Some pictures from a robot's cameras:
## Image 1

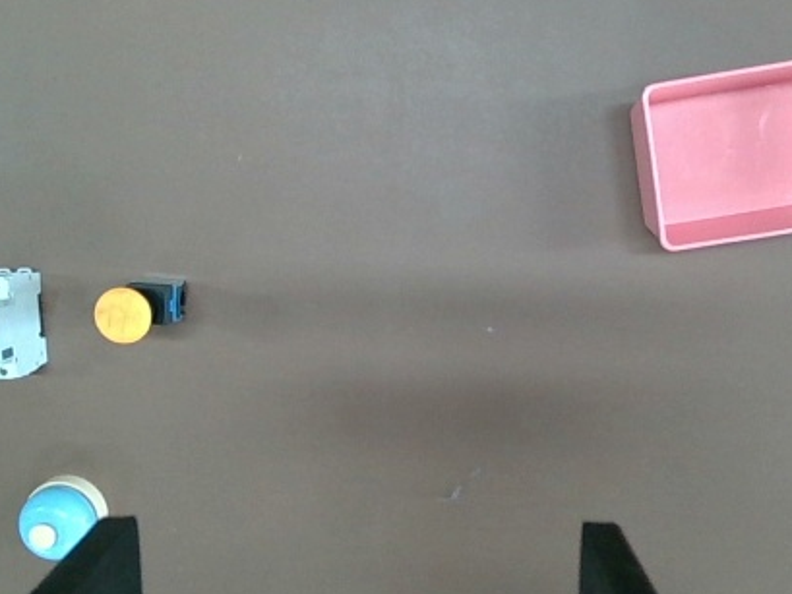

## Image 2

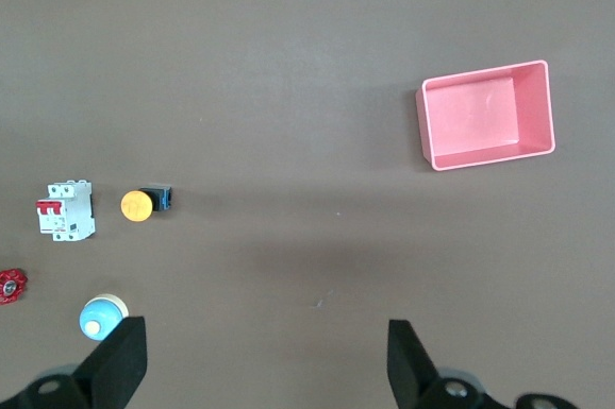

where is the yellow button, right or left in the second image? left
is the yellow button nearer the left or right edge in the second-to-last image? left
